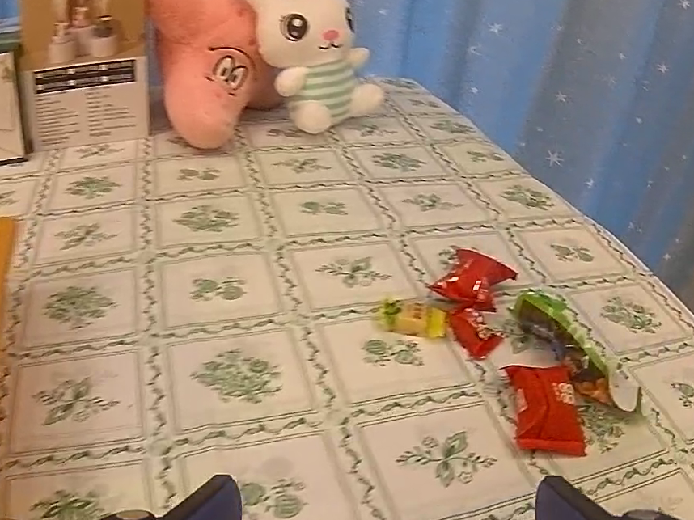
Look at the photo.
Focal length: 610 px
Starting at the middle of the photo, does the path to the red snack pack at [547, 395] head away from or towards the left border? away from
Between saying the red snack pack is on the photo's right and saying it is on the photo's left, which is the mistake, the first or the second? the second
